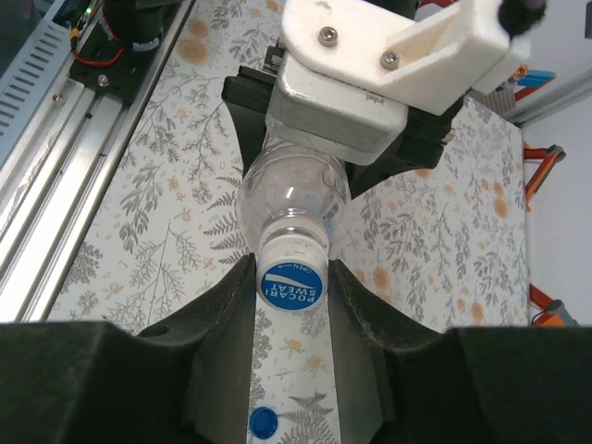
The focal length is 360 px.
### Tell me the distance between the camera and the spot at pixel (571,169). Use centimeters. Return JSON.
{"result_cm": 72.0}

### Camera-to-spot at pixel (169,228) range, in centimeters? Return JSON.
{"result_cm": 41.4}

### How distant is the spot at pixel (573,298) from the spot at pixel (421,128), in centimeters? Return JSON.
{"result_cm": 70.0}

### How far off is the spot at pixel (573,298) from whoever took this picture, in centimeters? Return JSON.
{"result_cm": 63.3}

### Ranking the spot at pixel (68,66) and the spot at pixel (325,213) by distance from the camera, which comes out farther? Return JSON.
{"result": "spot at pixel (68,66)"}

### Can you measure the spot at pixel (571,169) to the spot at pixel (437,280), in centimeters? Return JSON.
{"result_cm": 40.6}

### please estimate depth for the spot at pixel (437,280)
Use centimeters. Return JSON.
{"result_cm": 57.6}

